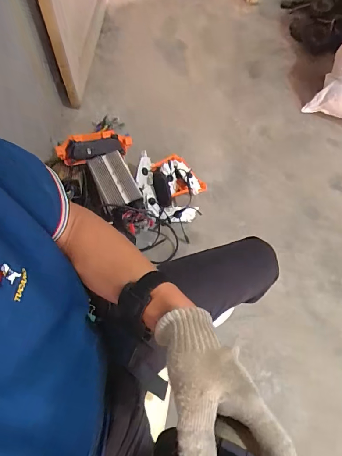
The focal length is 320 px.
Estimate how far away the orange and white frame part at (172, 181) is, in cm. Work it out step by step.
Opposite edges: (171, 155), (171, 223)
True span ≈ 25.5 cm
Span in pixels = 223 − 155 = 68 px
Depth = focal length × true span ÷ span in pixels = 320 × 25.5 ÷ 68 = 120.0 cm
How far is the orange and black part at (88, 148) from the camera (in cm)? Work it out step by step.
Opposite edges: (55, 154), (131, 139)
True span ≈ 28.2 cm
Span in pixels = √((131 − 55)² + (154 − 139)²) = 77 px
Depth = focal length × true span ÷ span in pixels = 320 × 28.2 ÷ 77 = 117.2 cm
